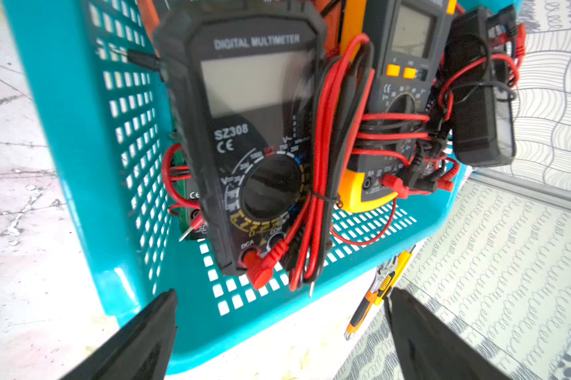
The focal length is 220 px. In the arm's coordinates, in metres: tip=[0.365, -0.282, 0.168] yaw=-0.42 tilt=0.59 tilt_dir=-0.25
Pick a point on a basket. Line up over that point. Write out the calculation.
Basket: pixel (102, 103)
Where the gripper would land: (265, 278)
Error right in the picture ≈ -0.046 m
Error up in the picture ≈ 0.076 m
Picture right, in the arm's axes = (cos(yaw), sin(yaw)) = (cos(-0.42), sin(-0.42)) = (0.913, -0.408)
Picture up, in the arm's axes = (-sin(yaw), cos(yaw)) = (0.408, 0.913)
Move = error right * picture right + error up * picture up = -0.046 * (0.913, -0.408) + 0.076 * (0.408, 0.913) = (-0.011, 0.088) m
Goal = tip + move = (0.365, -0.282) + (-0.011, 0.088) = (0.354, -0.194) m
Distance to move = sqrt((-0.011)^2 + 0.088^2) = 0.089 m
Lined up before the move (within 0.02 m)? 0.089 >= 0.02, so no
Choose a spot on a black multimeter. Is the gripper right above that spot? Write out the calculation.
Black multimeter: pixel (240, 50)
Where the gripper would land: (265, 278)
Error right in the picture ≈ -0.002 m
Error up in the picture ≈ 0.092 m
Picture right, in the arm's axes = (cos(yaw), sin(yaw)) = (cos(-0.42), sin(-0.42)) = (0.913, -0.408)
Picture up, in the arm's axes = (-sin(yaw), cos(yaw)) = (0.408, 0.913)
Move = error right * picture right + error up * picture up = -0.002 * (0.913, -0.408) + 0.092 * (0.408, 0.913) = (0.036, 0.085) m
Goal = tip + move = (0.365, -0.282) + (0.036, 0.085) = (0.401, -0.197) m
Distance to move = sqrt(0.036^2 + 0.085^2) = 0.092 m
Lined up (within 0.02 m)? 0.092 >= 0.02, so no
